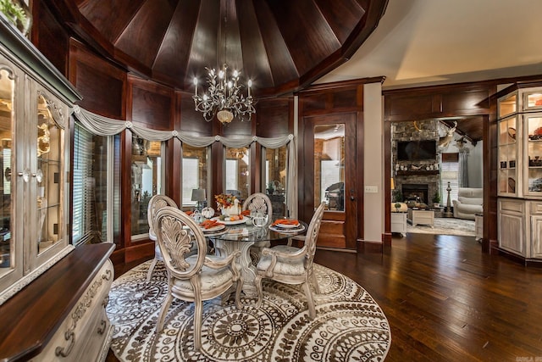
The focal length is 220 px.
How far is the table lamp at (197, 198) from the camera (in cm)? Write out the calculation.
Edge pixels: (201, 188), (199, 211)
Actual span ≈ 34.4 cm
Span in pixels = √((201 - 199)² + (211 - 188)²) = 23 px
Distance = focal length × actual span / span in pixels = 220 × 34.4 / 23 = 329.0 cm
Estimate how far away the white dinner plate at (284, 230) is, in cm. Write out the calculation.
Edge pixels: (269, 229), (305, 228)
Actual span ≈ 39.9 cm
Span in pixels = √((305 - 269)² + (229 - 228)²) = 36 px
Distance = focal length × actual span / span in pixels = 220 × 39.9 / 36 = 243.8 cm
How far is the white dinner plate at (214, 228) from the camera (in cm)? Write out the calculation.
Edge pixels: (201, 230), (225, 227)
Actual span ≈ 25.3 cm
Span in pixels = √((225 - 201)² + (230 - 227)²) = 24 px
Distance = focal length × actual span / span in pixels = 220 × 25.3 / 24 = 231.9 cm
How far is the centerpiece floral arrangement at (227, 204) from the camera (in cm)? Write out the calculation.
Edge pixels: (215, 203), (240, 203)
Actual span ≈ 31.7 cm
Span in pixels = 240 - 215 = 25 px
Distance = focal length × actual span / span in pixels = 220 × 31.7 / 25 = 279.0 cm
